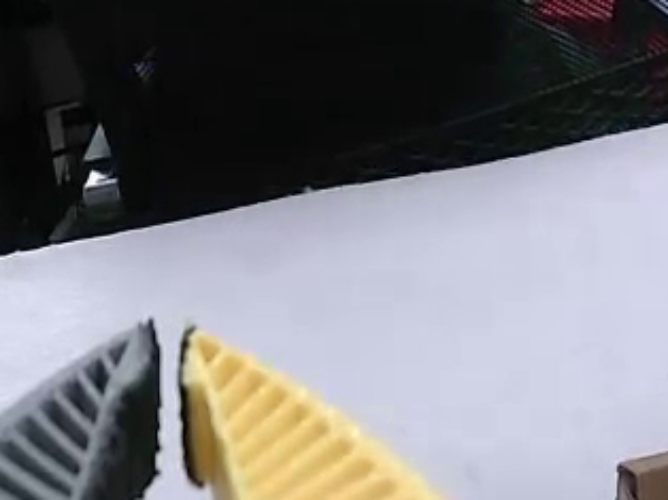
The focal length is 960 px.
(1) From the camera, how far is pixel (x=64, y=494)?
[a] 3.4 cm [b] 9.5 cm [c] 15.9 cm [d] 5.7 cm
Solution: b
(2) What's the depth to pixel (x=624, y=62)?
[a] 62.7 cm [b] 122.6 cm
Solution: a
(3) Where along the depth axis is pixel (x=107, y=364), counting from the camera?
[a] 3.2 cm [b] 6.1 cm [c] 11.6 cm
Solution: c
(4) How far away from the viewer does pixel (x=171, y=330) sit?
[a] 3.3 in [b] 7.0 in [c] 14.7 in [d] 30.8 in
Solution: c
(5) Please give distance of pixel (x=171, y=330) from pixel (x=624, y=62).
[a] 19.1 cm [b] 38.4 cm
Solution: b
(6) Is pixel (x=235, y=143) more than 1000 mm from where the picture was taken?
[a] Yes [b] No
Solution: b
